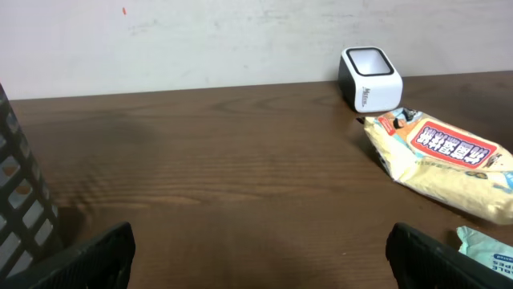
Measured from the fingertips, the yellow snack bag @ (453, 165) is thirty-one centimetres away.
